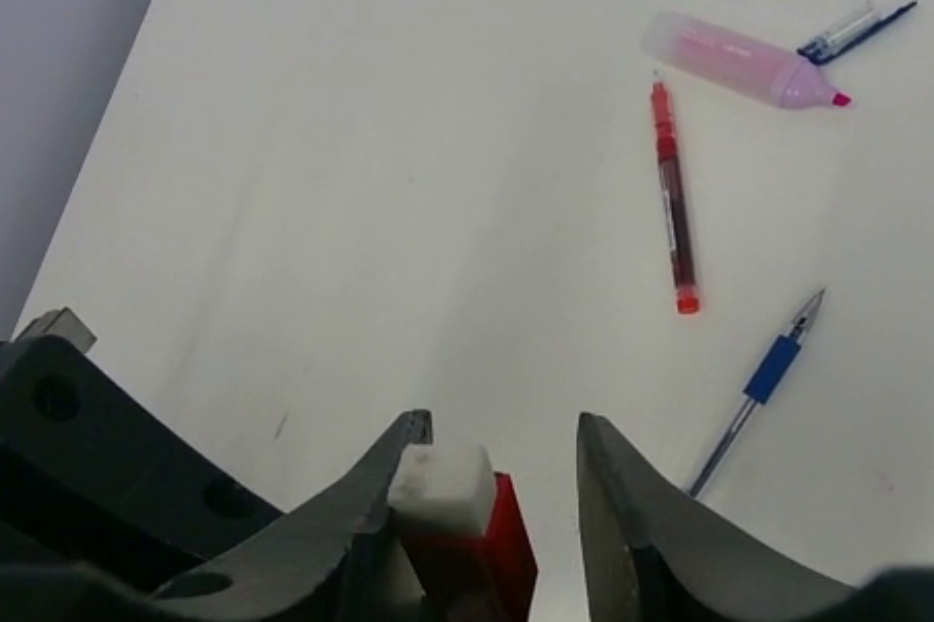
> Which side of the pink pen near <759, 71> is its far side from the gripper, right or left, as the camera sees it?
Right.
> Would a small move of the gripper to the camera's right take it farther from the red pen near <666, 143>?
No.
